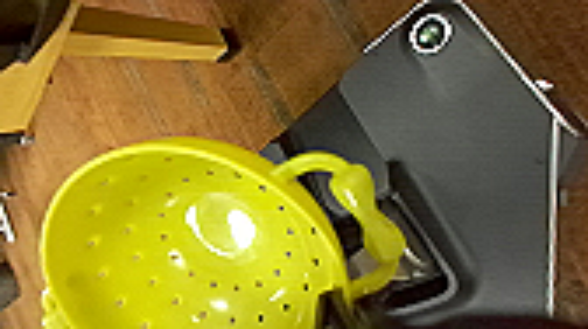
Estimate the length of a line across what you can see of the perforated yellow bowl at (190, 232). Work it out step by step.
True size ≈ 15.1 cm
Opposite edges: (43, 232), (397, 232)
Size in the image = 397 − 43 = 354 px
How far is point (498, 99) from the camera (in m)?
0.433
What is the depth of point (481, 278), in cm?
46.7
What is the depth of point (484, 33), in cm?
43.3
